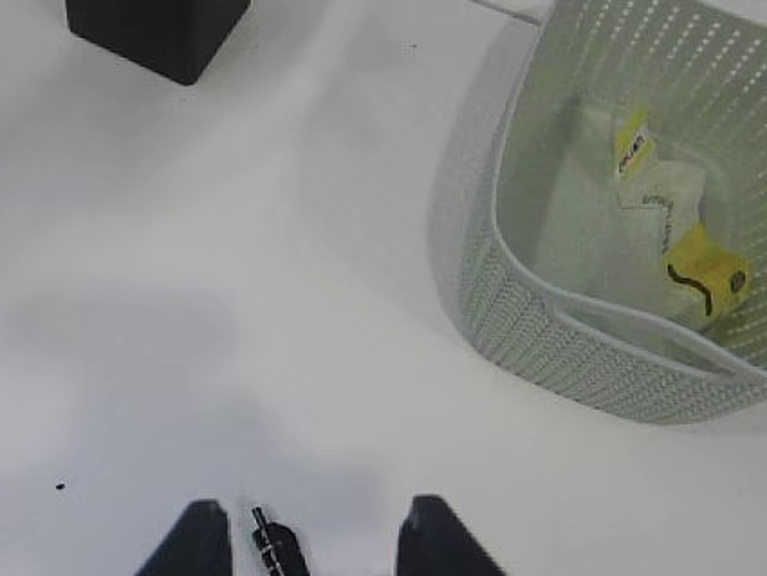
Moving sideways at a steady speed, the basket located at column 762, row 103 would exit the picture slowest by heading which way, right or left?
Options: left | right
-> left
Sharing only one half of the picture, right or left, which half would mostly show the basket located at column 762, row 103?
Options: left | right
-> right
